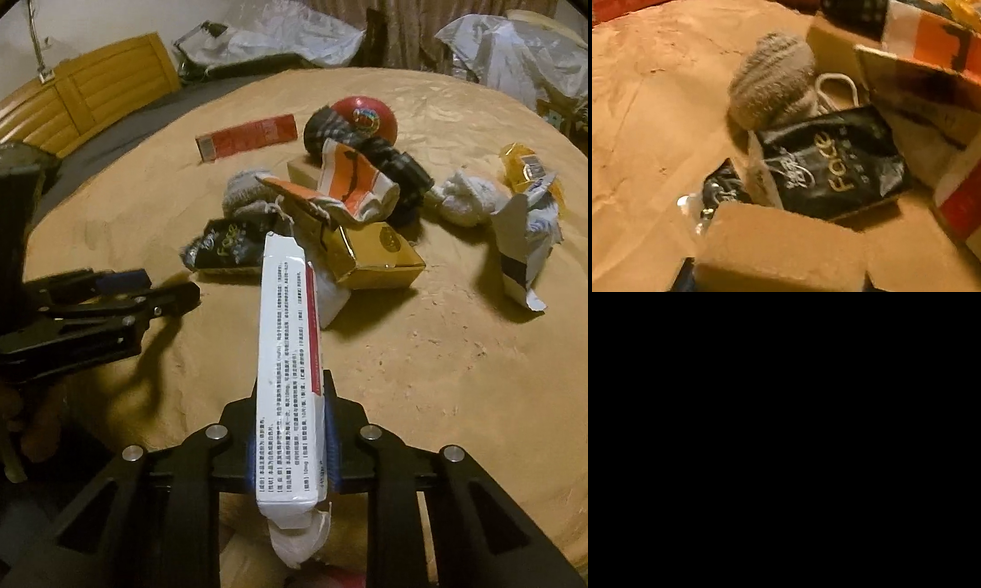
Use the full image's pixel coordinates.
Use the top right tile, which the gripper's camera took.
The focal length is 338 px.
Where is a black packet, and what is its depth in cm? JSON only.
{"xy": [829, 167], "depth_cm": 13.1}
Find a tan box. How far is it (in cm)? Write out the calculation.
Pixel: (778, 282)
Edges: (698, 246), (862, 290)
Apparent span = sqrt((862 - 698)^2 + (290 - 246)^2) = 170 px
Physical span: about 5.2 cm
Distance = focal length * physical span / apparent span = 338 * 5.2 / 170 = 10.3 cm
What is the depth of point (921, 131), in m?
0.148
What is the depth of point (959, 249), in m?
0.147
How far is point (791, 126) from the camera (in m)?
0.136
